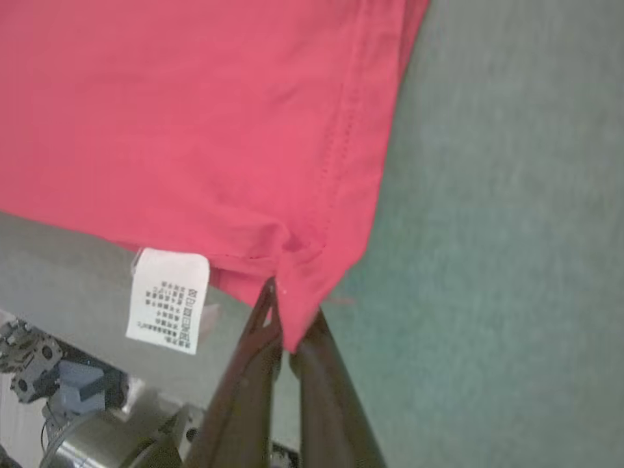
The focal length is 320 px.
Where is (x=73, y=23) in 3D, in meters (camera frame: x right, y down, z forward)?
(-0.136, -0.121, 0.175)

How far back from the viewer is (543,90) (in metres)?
0.138

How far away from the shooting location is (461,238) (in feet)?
0.481

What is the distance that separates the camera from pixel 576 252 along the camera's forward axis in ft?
0.454

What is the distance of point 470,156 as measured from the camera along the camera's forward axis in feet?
0.473

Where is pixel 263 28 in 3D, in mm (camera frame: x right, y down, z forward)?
(-23, -97, 156)

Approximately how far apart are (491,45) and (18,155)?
0.847ft

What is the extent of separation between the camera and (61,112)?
17.6 cm

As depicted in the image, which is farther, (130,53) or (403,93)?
(130,53)

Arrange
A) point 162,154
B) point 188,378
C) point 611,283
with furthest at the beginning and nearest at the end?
1. point 188,378
2. point 162,154
3. point 611,283

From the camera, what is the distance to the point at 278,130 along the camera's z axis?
0.154 metres

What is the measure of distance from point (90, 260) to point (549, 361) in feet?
0.864

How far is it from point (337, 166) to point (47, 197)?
0.557ft

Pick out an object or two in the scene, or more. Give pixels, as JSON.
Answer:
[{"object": "white care label", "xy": [168, 301]}]

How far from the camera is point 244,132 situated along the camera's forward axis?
0.159m

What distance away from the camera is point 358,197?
13.8 centimetres

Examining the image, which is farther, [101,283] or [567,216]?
[101,283]

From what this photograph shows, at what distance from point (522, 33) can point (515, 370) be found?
5.63 inches
